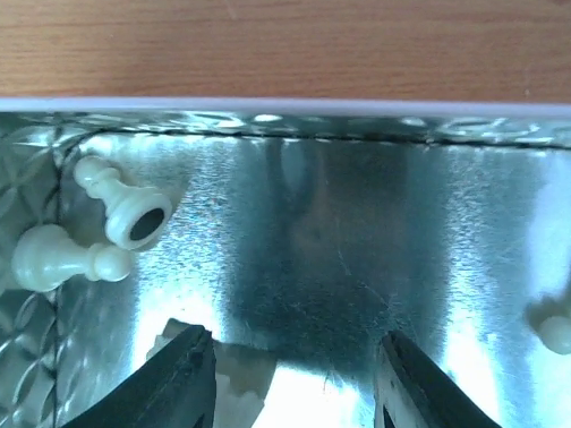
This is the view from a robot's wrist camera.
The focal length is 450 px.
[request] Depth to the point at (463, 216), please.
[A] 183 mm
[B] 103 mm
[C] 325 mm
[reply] [B]
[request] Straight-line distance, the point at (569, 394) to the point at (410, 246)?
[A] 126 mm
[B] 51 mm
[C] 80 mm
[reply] [B]
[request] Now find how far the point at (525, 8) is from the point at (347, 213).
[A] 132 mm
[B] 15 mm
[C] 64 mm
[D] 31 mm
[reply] [C]
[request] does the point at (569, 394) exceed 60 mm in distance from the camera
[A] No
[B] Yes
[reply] [B]
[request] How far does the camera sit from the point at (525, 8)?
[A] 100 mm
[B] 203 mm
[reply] [A]
